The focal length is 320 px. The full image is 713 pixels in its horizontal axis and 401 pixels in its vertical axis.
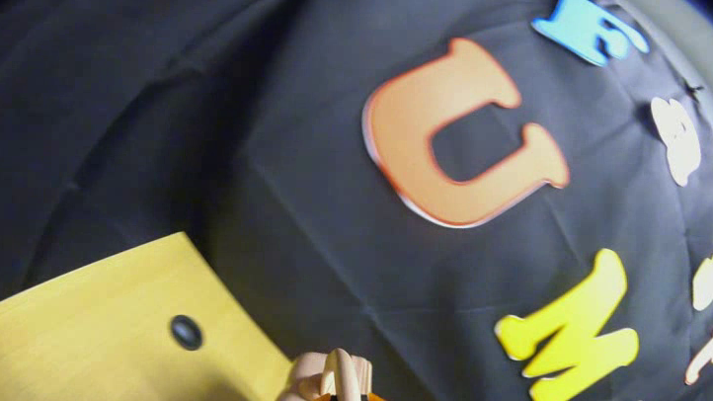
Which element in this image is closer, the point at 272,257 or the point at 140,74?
the point at 140,74

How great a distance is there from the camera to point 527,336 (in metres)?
0.433

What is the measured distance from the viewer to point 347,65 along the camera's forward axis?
414 millimetres

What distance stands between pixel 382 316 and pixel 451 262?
0.143 m

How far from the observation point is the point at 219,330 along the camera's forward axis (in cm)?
37.7

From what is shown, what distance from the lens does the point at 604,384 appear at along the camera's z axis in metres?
0.417

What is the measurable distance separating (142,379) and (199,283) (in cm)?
21.7

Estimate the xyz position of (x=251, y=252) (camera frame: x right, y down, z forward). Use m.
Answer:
(-0.162, 0.085, 0.456)

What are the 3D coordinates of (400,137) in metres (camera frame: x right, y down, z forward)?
(0.061, -0.103, 0.436)

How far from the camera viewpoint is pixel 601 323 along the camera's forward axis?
417 mm

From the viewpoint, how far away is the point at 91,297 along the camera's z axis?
0.211 m

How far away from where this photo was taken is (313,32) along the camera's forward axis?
15.14 inches

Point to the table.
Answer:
(63, 388)

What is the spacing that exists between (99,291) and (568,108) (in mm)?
706

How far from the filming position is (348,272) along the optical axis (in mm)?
449

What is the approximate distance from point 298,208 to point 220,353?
0.255 m
